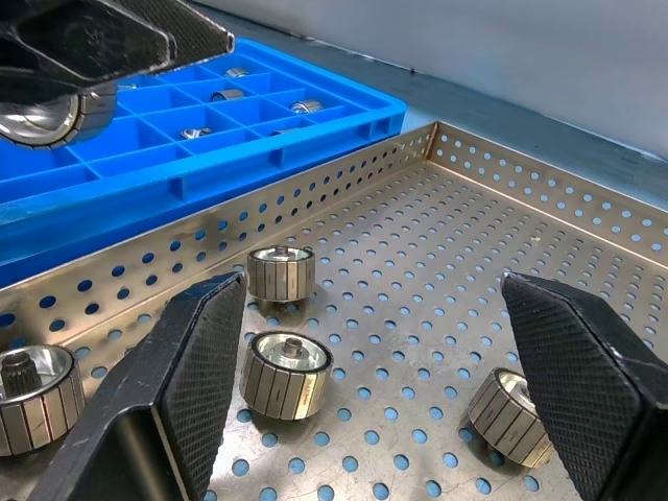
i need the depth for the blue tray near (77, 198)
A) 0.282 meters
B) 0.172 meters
B
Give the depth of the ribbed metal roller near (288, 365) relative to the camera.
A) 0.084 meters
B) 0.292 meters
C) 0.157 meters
C
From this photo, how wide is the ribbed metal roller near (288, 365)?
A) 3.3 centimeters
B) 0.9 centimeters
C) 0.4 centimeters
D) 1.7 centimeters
A
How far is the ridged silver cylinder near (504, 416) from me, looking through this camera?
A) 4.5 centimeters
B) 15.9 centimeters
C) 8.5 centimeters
B
